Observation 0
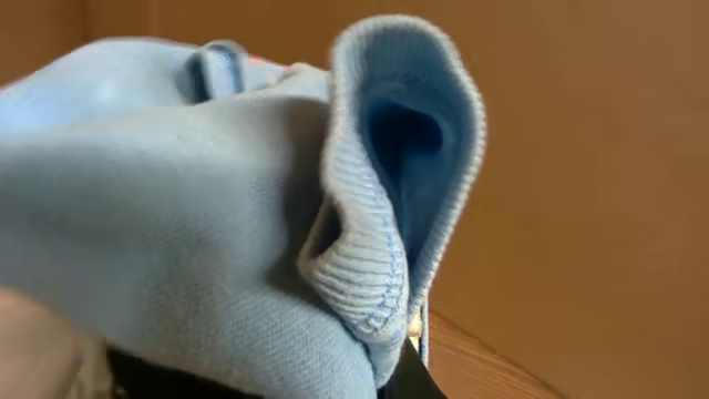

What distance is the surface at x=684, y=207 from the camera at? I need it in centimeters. 29.0 centimeters
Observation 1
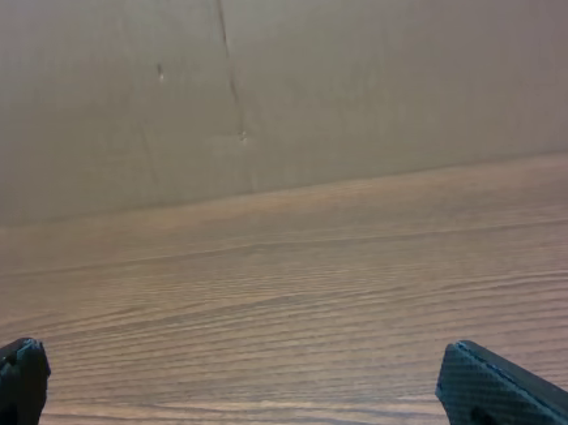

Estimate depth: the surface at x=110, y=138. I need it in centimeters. 62.0 centimeters
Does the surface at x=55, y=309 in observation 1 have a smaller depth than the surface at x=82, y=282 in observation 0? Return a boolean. false
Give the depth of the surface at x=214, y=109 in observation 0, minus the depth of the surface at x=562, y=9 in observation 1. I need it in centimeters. -45.8 centimeters
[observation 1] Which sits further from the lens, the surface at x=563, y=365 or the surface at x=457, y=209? the surface at x=457, y=209
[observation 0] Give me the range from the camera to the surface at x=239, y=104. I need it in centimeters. 7.5 centimeters
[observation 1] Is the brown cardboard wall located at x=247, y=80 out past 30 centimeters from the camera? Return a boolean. true
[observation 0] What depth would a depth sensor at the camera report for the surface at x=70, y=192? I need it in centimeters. 6.3 centimeters
